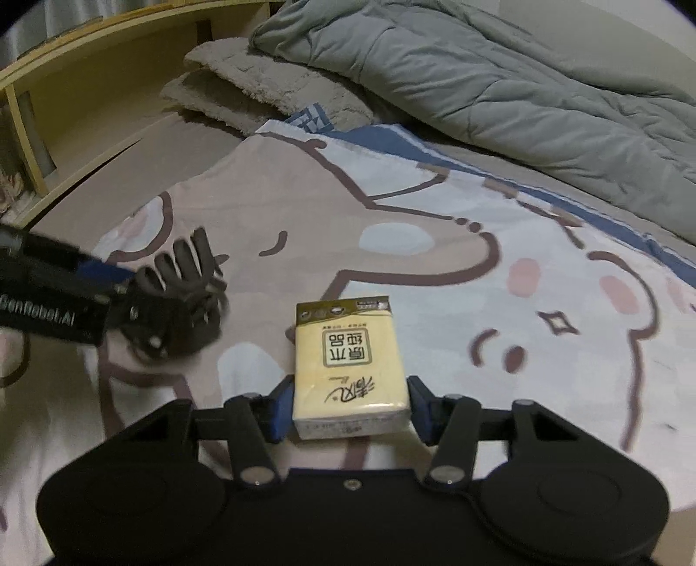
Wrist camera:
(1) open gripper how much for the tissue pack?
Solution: 4.5 cm
